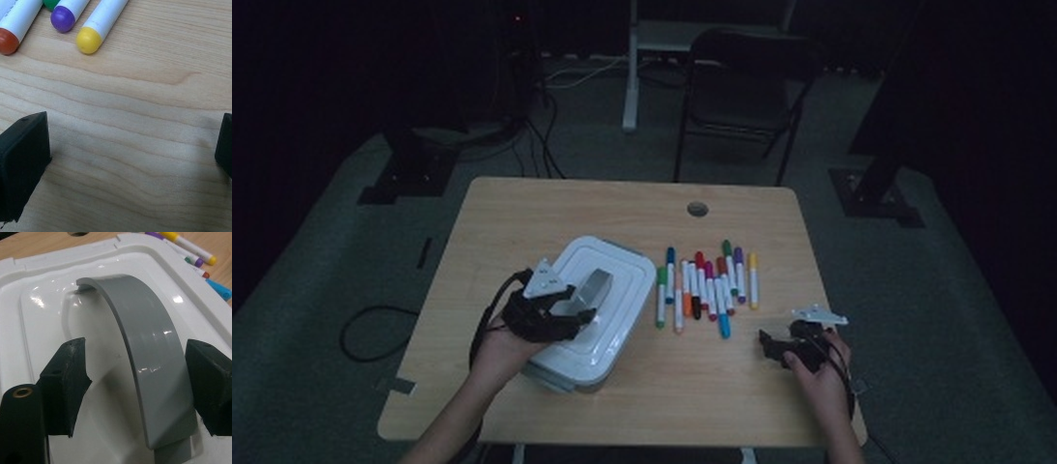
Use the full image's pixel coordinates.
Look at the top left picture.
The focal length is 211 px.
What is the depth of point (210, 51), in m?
0.13
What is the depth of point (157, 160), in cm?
10.2
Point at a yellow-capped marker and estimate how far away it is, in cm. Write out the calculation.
Location: (89, 39)
Opposite edges: (90, 17), (110, 29)
Span in the image = sqrt((110 - 90)^2 + (29 - 17)^2) = 23 px
Real span ≈ 1.4 cm
Depth = focal length * real span / span in the image = 211 * 1.4 / 23 = 12.8 cm
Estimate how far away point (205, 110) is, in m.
0.11
